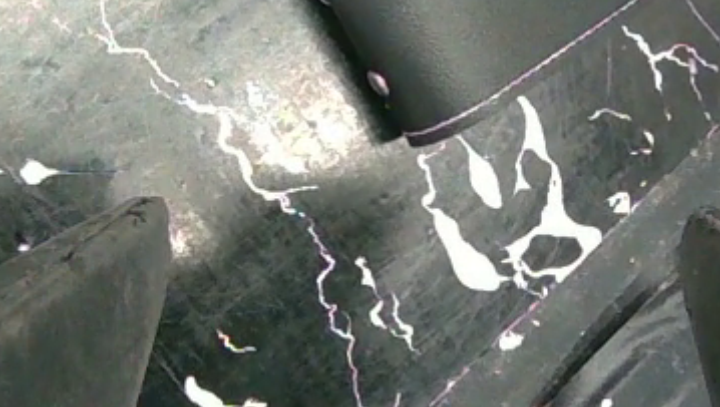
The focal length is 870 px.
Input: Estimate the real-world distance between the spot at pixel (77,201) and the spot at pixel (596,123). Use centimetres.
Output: It comes to 12.7 cm.
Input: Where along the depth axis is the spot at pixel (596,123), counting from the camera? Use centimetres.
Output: I'd estimate 22.2 cm.
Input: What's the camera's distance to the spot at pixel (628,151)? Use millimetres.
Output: 226 mm from the camera.
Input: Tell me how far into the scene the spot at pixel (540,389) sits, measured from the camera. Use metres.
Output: I'd say 0.236 m.
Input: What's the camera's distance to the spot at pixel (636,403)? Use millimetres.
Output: Approximately 240 mm.
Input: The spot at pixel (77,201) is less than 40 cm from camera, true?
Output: yes
